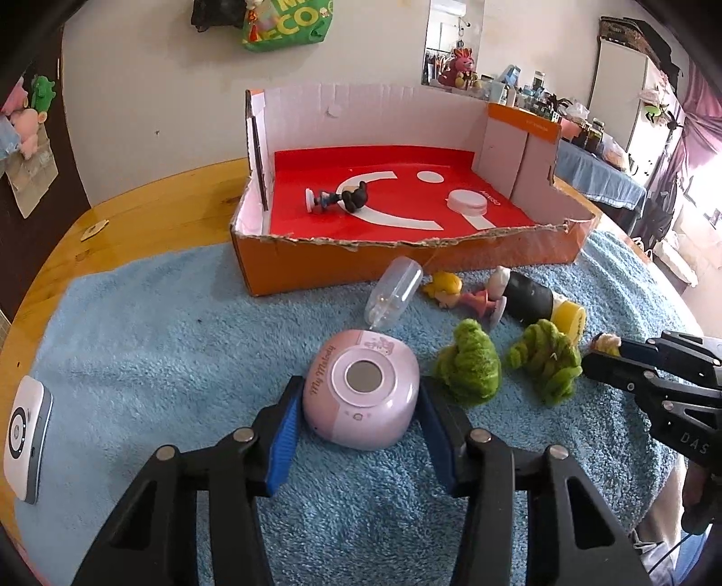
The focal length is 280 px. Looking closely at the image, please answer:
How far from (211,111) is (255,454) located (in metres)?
1.32

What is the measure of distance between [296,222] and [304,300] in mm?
85

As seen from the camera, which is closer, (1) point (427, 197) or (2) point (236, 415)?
(2) point (236, 415)

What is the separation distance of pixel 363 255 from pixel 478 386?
0.270 ft

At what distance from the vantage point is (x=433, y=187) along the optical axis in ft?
0.90

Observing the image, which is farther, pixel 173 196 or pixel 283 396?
pixel 173 196

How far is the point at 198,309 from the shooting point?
0.495 feet

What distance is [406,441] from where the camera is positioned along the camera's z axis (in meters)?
0.11

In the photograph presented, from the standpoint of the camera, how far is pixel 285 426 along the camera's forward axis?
0.09 m

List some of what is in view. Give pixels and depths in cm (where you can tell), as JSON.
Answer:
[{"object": "white gadget", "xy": [25, 437]}, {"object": "clear plastic container", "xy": [395, 293]}, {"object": "white round lid", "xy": [467, 203], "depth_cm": 22.9}, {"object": "blue towel", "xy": [181, 343], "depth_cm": 13.5}, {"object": "round wooden table", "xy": [149, 212], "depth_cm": 25.4}, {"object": "blond figurine", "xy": [456, 293], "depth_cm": 15.2}]

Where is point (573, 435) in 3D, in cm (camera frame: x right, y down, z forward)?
(11.4, 6.6, 10.6)

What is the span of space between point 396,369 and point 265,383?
0.208 ft

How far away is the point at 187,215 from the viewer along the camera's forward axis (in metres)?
0.24

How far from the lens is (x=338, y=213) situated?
0.22 metres

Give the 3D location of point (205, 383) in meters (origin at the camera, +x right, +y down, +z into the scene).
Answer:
(-0.079, 0.036, 0.121)

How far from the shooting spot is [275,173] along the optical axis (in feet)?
0.92

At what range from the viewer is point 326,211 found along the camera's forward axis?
0.22m

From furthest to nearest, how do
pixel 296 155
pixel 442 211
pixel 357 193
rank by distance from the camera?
pixel 296 155 > pixel 442 211 > pixel 357 193
